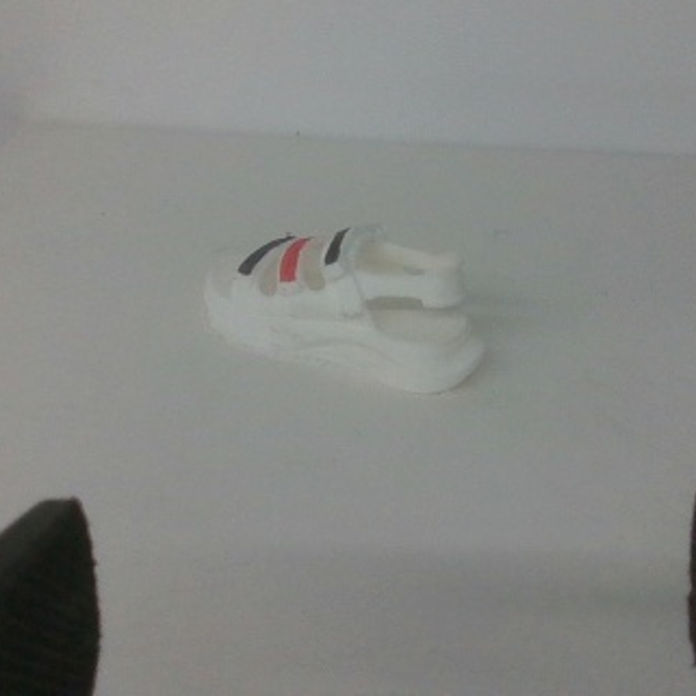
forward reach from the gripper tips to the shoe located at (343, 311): 26.9 cm
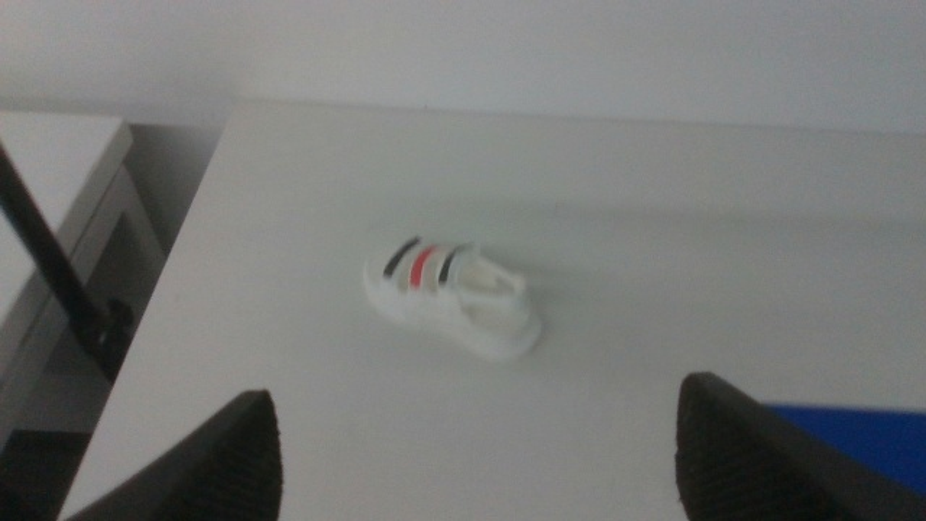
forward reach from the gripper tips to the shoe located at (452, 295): 26.9 cm
